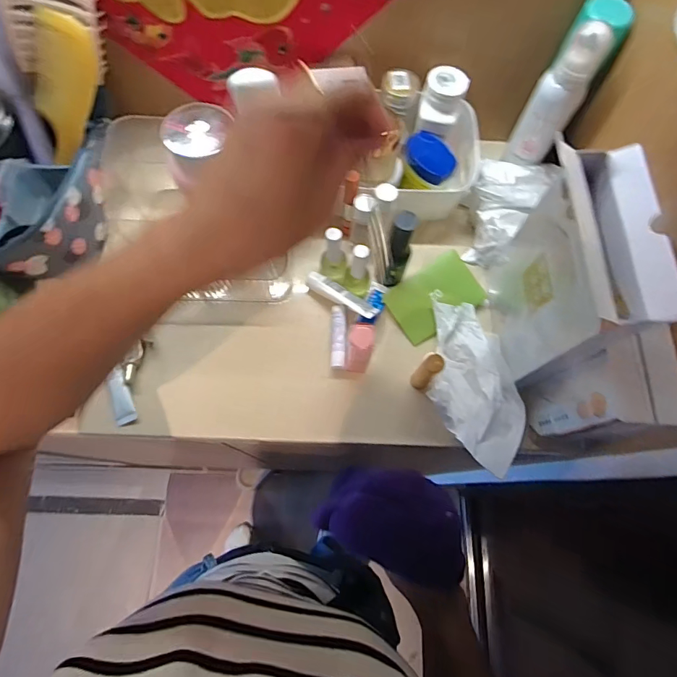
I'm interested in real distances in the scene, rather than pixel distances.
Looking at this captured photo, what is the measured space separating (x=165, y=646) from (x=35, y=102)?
0.492m

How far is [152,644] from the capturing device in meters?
0.250

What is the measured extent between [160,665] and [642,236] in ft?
1.316

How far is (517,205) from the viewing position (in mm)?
462

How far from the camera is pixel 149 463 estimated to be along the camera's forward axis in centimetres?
134.5

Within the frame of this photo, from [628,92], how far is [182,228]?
0.424 m

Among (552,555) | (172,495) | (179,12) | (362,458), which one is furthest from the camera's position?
(172,495)

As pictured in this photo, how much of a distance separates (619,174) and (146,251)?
32.3 centimetres

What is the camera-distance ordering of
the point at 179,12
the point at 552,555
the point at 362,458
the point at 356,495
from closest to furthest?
the point at 356,495
the point at 179,12
the point at 552,555
the point at 362,458

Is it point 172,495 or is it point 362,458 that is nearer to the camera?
point 362,458

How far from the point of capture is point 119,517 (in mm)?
1273

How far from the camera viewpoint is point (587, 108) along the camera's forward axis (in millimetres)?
443

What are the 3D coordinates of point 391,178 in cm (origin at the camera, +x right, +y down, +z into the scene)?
(5.9, -17.9, 47.4)

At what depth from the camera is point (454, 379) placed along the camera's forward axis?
1.507ft

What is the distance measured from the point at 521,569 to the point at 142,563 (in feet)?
3.425

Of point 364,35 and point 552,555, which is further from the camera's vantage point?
point 552,555

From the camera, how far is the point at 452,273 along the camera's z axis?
1.555 ft

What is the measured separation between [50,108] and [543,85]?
0.492m

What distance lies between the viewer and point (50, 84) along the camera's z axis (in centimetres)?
41.3

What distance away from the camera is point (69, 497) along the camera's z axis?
128.9 centimetres

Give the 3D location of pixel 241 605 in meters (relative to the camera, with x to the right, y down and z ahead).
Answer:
(-0.069, 0.188, 0.299)

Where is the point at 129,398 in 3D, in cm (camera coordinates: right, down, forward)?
(-21.4, 6.1, 43.3)

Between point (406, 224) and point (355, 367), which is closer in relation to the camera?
point (406, 224)
